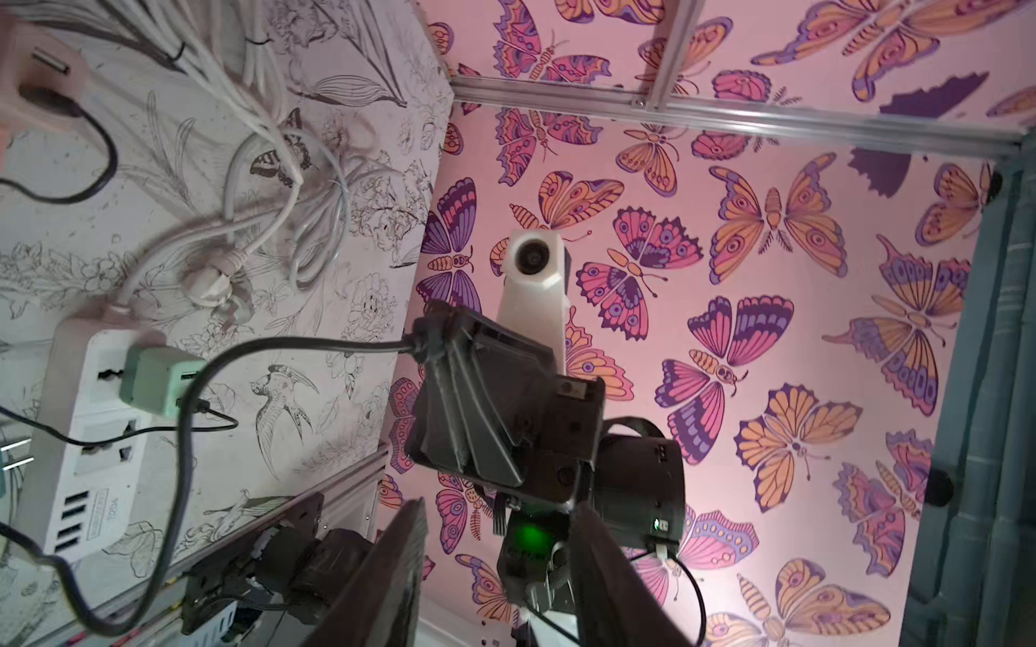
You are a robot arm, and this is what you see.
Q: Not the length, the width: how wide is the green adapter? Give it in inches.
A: 1.9 inches.
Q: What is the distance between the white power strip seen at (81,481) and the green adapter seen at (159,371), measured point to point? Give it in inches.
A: 3.5 inches.
